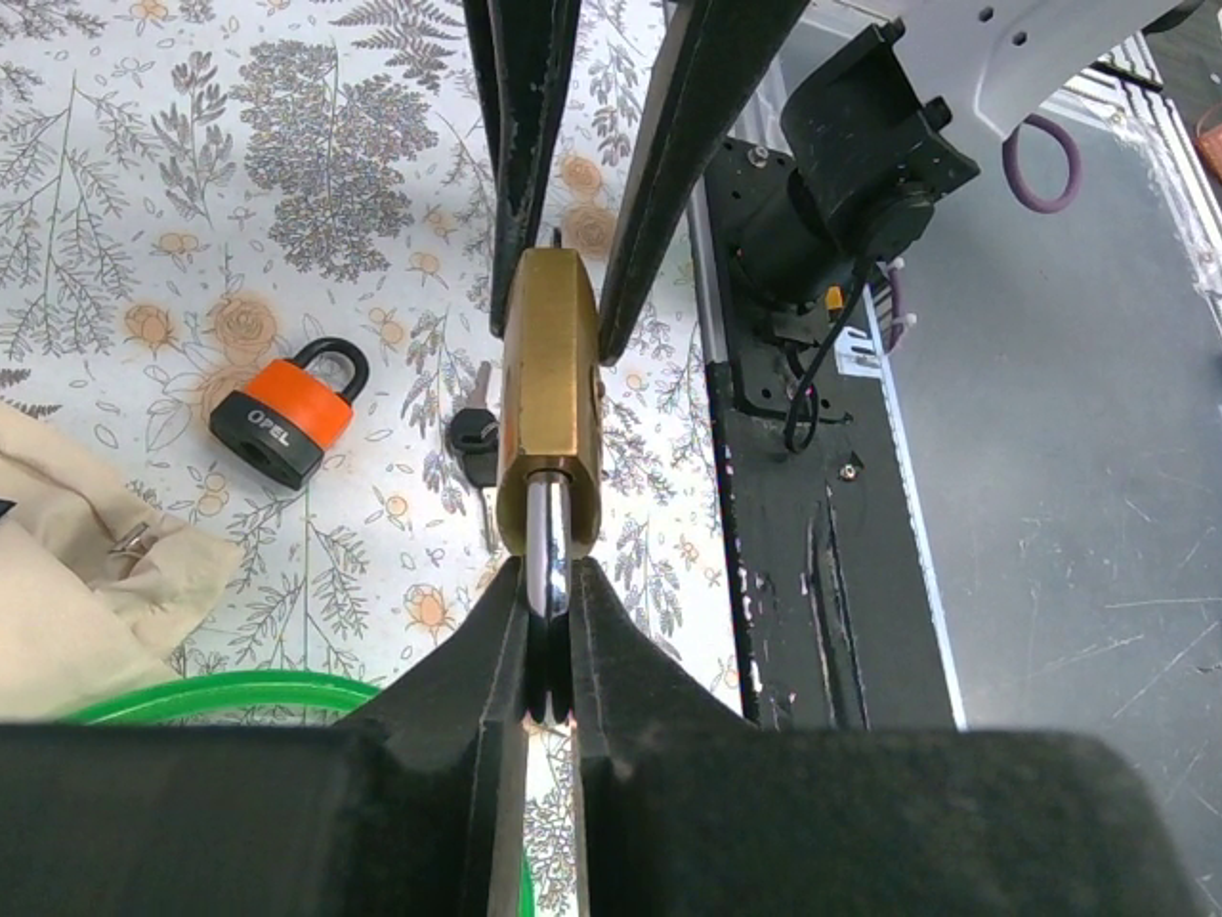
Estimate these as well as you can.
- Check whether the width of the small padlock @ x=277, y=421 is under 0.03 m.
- No.
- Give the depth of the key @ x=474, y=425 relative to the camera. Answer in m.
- 0.387 m.
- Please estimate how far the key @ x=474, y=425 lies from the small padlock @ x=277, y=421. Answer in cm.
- 9.1 cm.
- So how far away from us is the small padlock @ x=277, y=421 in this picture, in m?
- 0.335 m.
